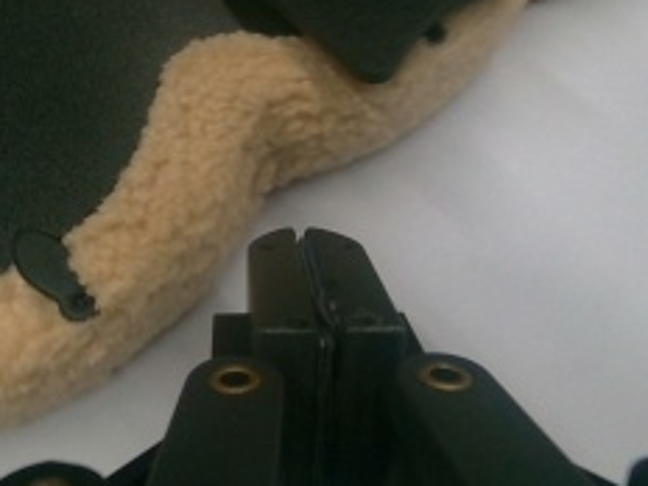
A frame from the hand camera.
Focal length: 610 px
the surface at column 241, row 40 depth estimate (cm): 12
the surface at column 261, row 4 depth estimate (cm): 13
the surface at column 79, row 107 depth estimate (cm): 11
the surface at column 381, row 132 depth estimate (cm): 13
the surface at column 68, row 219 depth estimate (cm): 10
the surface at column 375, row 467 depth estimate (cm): 8
